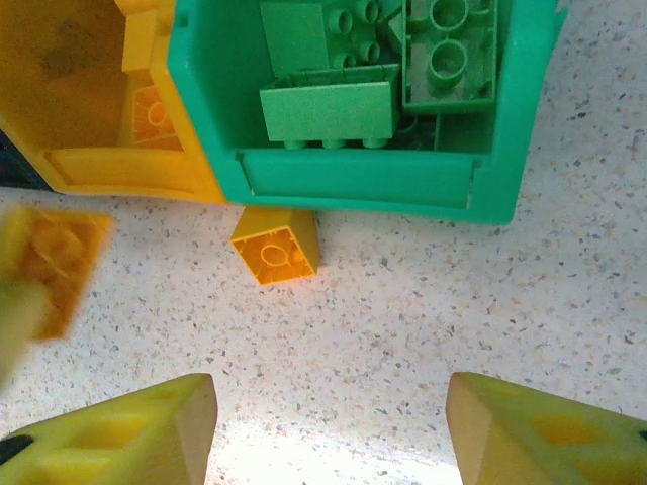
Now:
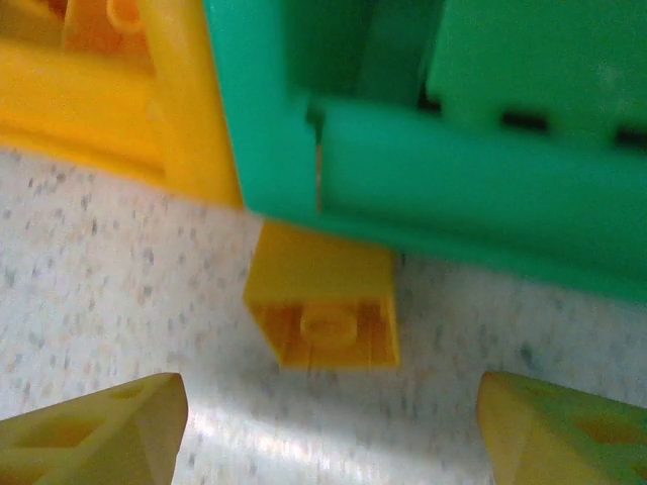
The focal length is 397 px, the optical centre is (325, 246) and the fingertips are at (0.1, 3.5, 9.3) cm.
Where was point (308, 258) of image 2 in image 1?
[259, 220]
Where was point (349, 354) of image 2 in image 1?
[290, 272]
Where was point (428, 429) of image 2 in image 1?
[340, 313]
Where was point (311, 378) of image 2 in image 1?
[280, 295]
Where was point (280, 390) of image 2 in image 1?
[265, 305]
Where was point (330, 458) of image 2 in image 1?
[293, 338]
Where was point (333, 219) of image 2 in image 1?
[261, 198]
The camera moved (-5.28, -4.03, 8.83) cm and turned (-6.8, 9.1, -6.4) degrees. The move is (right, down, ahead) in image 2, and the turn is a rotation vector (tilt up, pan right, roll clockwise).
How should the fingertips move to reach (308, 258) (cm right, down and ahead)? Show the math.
Match in image 1: (259, 220)
Lens distortion: small
Without the rotation = (259, 220) rotated by (6.8, -9.1, 6.4) degrees = (197, 159)
Shift in x = 197 - 308 = -111 px
Pixels from centre = 197 - 325 = -128 px
Depth = (focal length * move right - pixels from centre * move ahead) / shift = (397 * (-5.28) - (-128) * 8.83) / (-111) = (-2096.16 - (-1130.24)) / (-111) = -965.92 / (-111) = 8.7 cm
Right of the camera = (x - centre x) * depth / focal length = (308 - 325) * 8.7 / 397 = -0.4 cm
Down from the camera = (y - centre y) * depth / focal length = (258 - 246) * 8.7 / 397 = 0.3 cm
From the fingertips = (right, down, depth) - fingertips = (-0.4, 0.3, 8.7) - (0.1, 3.5, 9.3) = (-0.5, -3.2, -0.6) cm
Between the fingers? no
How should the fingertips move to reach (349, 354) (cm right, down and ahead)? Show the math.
Match in image 1: (290, 272)
Lens distortion: small
Without the rotation = (290, 272) rotated by (6.8, -9.1, 6.4) degrees = (225, 217)
Shift in y = 217 - 354 = -137 px
Pixels from centre = 217 - 246 = -29 px
Depth = (focal length * move down - pixels from centre * move ahead) / shift = (397 * (-4.03) - (-29) * 8.83) / (-137) = (-1599.91 - (-256.07)) / (-137) = -1343.84 / (-137) = 9.8 cm
Right of the camera = (x - centre x) * depth / focal length = (349 - 325) * 9.8 / 397 = 0.6 cm
Down from the camera = (y - centre y) * depth / focal length = (354 - 246) * 9.8 / 397 = 2.7 cm
From the fingertips = (right, down, depth) - fingertips = (0.6, 2.7, 9.8) - (0.1, 3.5, 9.3) = (0.5, -0.8, 0.5) cm
Between the fingers? maybe
